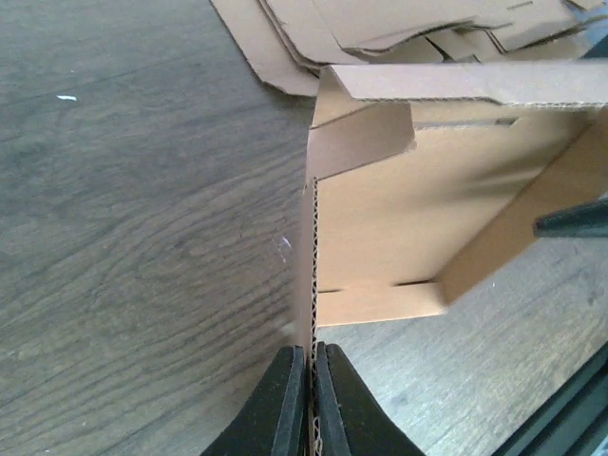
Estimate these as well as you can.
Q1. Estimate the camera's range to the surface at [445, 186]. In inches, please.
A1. 7.4 inches

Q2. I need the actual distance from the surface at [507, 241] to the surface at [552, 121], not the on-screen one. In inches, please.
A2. 3.5 inches

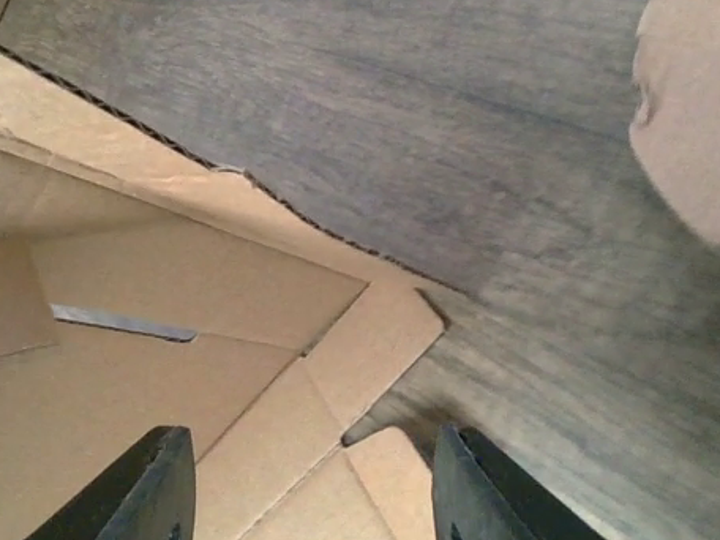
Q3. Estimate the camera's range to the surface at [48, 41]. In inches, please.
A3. 13.6 inches

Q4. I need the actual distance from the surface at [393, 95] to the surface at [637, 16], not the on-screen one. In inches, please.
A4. 2.6 inches

